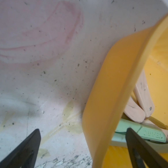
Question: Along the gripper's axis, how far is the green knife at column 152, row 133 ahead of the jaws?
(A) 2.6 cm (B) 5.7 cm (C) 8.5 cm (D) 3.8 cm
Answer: (D)

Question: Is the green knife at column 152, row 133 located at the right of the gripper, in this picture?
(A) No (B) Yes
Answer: (B)

